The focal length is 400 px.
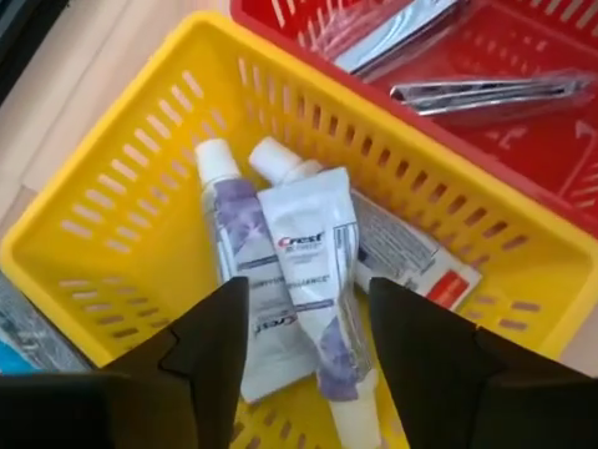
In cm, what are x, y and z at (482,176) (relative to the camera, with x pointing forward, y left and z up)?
(11.7, -5.2, 1.4)

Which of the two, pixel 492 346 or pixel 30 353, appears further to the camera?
pixel 30 353

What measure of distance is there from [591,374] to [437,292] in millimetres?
65

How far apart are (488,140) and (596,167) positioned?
1.58 inches

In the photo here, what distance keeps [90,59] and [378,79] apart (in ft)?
0.480

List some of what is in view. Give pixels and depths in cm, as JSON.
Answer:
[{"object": "yellow basket", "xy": [111, 187], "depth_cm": 14.8}]

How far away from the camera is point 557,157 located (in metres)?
0.171

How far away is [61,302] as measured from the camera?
12.2 cm

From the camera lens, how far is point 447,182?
0.125m

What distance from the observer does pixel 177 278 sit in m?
0.172

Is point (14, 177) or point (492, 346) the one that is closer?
point (492, 346)

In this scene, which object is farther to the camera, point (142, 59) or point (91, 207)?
point (142, 59)

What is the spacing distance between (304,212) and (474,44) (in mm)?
113

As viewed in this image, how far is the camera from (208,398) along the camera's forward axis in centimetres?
6.7

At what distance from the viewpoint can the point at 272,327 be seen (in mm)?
157

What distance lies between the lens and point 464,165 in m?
0.119

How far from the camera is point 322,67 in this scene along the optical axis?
0.130 meters

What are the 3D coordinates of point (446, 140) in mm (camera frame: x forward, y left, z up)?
(122, -43, 25)
